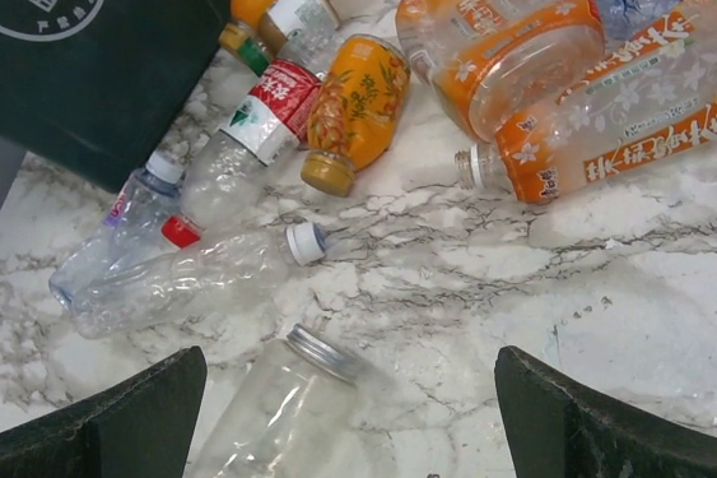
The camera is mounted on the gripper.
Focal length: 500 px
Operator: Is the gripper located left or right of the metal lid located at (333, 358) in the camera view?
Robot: right
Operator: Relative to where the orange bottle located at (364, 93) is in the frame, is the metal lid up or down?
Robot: down
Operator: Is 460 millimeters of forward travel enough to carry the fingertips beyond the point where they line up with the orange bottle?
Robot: Yes.
